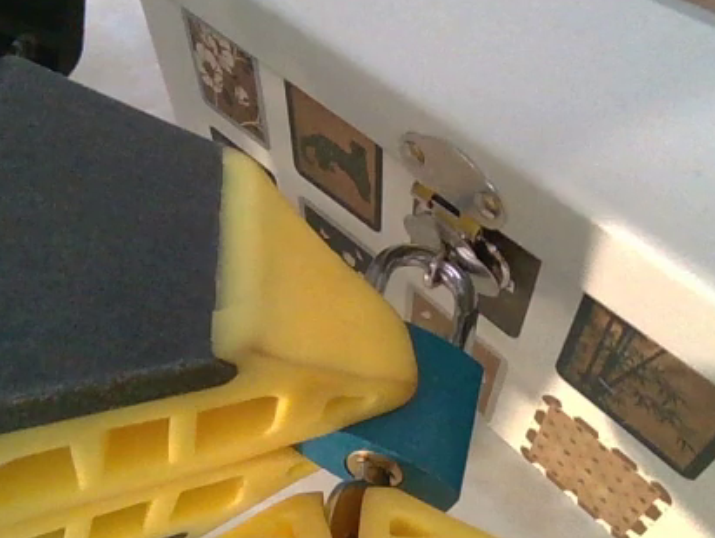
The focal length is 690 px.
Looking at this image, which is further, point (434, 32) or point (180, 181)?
point (434, 32)

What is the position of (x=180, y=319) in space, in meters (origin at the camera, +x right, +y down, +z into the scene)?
(-0.018, 0.005, 0.070)

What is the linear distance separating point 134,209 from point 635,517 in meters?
0.112

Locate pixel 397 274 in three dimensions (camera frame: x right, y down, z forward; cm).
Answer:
(0.9, 0.1, 14.9)

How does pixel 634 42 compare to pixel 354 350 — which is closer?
pixel 354 350

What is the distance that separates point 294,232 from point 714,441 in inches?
2.78

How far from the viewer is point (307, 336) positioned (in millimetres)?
80

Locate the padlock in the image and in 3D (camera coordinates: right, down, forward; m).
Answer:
[430, 406], at (0.010, 0.019, 0.097)

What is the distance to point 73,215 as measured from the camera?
0.247 feet

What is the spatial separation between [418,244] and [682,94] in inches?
1.93

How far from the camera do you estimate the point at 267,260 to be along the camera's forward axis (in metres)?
0.082

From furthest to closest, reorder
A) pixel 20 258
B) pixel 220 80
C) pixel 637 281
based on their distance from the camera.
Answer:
pixel 220 80, pixel 637 281, pixel 20 258

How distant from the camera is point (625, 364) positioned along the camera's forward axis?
0.359 feet

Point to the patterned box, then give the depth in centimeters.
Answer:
(561,75), 10.9 centimeters

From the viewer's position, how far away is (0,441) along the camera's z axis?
0.197 feet

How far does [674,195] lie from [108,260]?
0.073m

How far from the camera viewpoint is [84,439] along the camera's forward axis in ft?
0.217

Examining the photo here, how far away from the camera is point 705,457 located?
0.107 metres

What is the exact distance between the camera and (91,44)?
0.865ft
